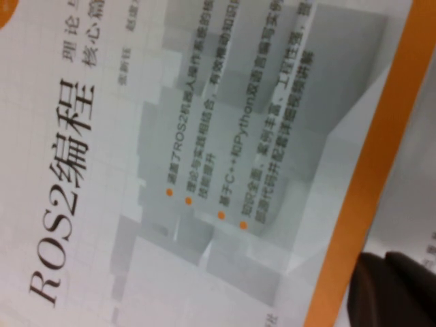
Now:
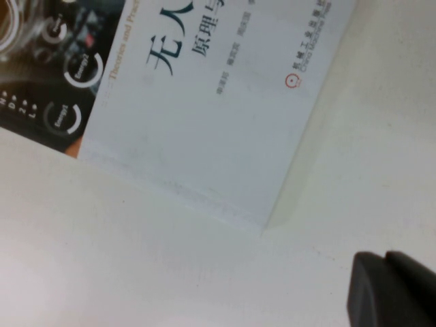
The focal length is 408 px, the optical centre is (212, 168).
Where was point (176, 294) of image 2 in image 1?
out of view
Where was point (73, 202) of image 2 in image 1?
out of view
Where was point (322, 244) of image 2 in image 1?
out of view
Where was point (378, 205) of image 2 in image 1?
out of view
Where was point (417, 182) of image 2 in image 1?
out of view
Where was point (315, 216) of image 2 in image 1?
out of view
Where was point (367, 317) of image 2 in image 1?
on the gripper
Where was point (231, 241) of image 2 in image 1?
out of view
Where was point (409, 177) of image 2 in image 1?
out of view
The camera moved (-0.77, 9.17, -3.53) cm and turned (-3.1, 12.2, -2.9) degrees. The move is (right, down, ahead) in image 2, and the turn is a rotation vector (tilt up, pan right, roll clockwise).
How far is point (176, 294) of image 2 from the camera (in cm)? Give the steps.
In image 1: out of view, so can't triangulate
Depth by eye: about 22.1 cm
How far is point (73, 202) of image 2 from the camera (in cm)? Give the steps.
In image 1: out of view, so can't triangulate
Depth by eye: about 22.9 cm
